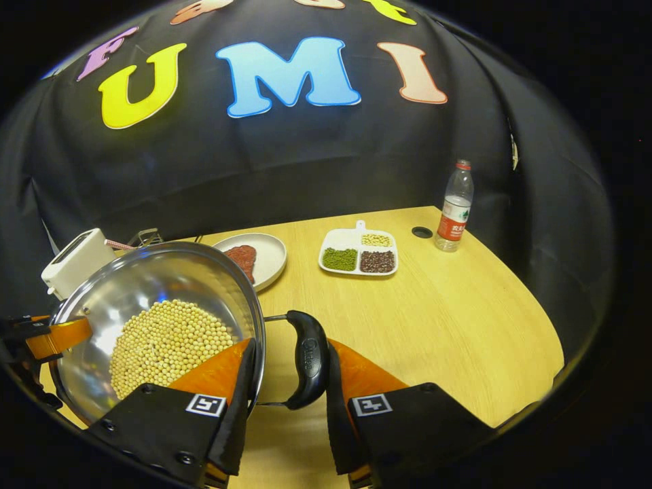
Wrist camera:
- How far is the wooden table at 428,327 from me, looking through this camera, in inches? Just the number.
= 11.6
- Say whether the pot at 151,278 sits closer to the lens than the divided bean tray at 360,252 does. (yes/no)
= yes
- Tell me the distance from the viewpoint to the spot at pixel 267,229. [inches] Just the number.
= 23.9
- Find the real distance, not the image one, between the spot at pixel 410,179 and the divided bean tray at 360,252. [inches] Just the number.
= 14.2
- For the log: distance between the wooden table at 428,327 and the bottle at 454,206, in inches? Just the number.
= 10.8
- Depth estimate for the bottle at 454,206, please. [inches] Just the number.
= 15.6
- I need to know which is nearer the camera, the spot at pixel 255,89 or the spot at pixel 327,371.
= spot at pixel 327,371
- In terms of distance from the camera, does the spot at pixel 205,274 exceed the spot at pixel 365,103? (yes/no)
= no
